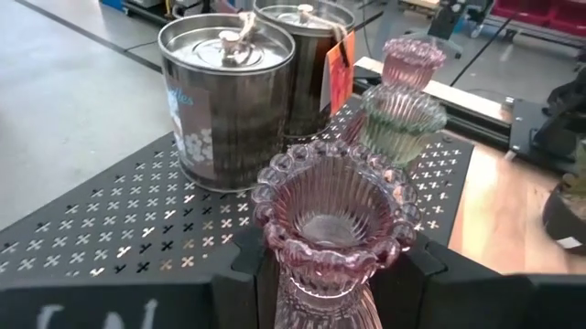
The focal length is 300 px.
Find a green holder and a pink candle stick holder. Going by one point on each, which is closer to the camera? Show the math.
Green holder: pixel (402, 123), depth: about 13.1 cm
Pink candle stick holder: pixel (331, 219), depth: about 9.6 cm
Comparison: 9.6 < 13.1
Answer: pink candle stick holder
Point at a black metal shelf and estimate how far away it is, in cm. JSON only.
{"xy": [138, 229], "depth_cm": 17.0}
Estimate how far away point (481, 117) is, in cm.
55.3
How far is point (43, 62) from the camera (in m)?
2.100
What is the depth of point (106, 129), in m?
1.683
